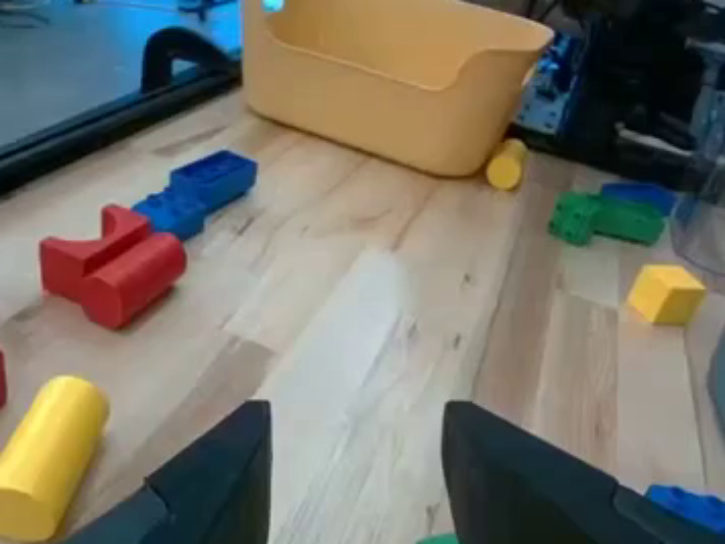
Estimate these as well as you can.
Question: Jaw opening for the yellow block near 37,473? (Unit: inches)
Answer: About 1.1 in

Question: How far does the yellow block near 37,473 extend at its longest? (Unit: inches)
Answer: About 2.5 in

